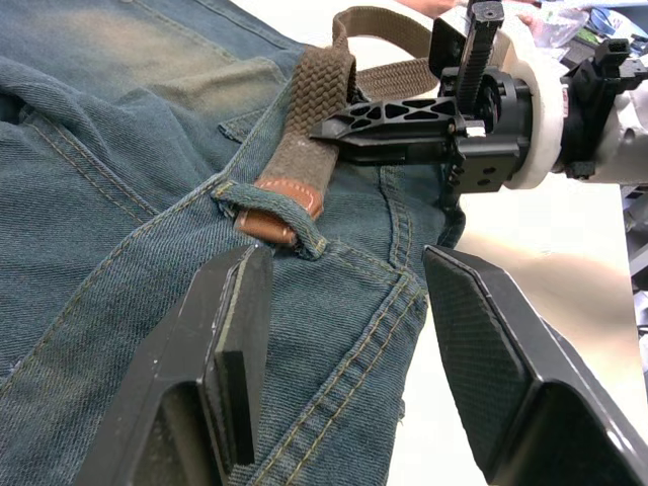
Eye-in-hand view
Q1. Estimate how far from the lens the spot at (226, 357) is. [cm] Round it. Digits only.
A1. 6

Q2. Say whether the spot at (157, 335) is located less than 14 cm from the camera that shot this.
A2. Yes.

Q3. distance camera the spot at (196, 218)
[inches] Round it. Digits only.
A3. 7

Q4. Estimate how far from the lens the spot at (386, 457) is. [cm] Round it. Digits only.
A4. 14

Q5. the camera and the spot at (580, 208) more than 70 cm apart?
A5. No.

